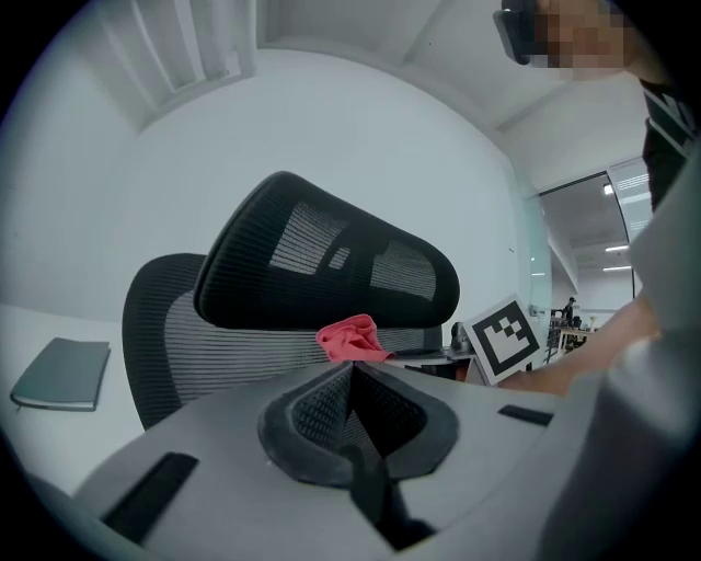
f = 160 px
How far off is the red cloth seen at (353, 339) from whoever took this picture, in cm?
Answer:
about 19.3 centimetres
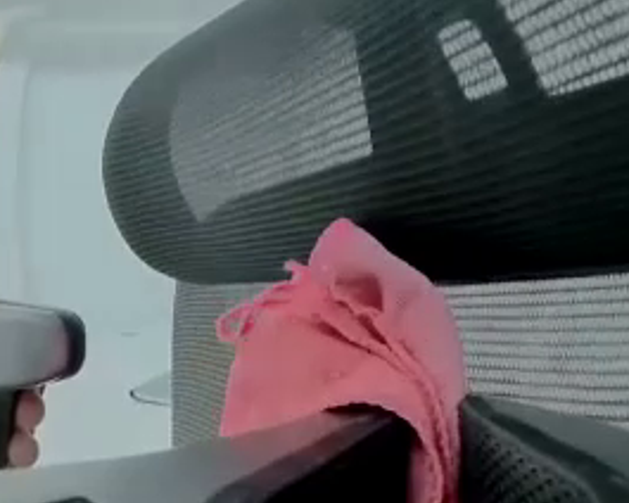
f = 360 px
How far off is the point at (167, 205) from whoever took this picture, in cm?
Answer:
about 21.2 centimetres
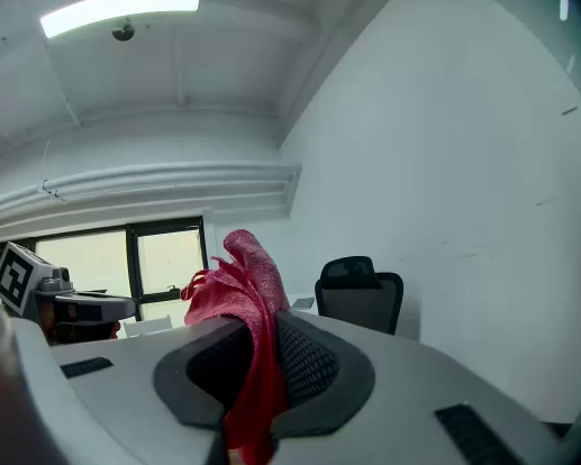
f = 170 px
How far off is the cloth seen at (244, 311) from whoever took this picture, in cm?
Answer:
about 9.7 centimetres
